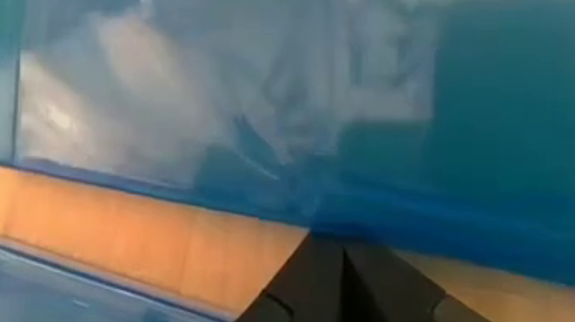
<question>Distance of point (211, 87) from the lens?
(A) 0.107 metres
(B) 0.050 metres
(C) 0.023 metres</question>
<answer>(A) 0.107 metres</answer>
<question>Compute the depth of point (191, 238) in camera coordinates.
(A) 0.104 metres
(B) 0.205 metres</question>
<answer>(A) 0.104 metres</answer>
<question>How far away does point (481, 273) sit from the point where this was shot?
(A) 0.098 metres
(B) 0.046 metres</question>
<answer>(A) 0.098 metres</answer>
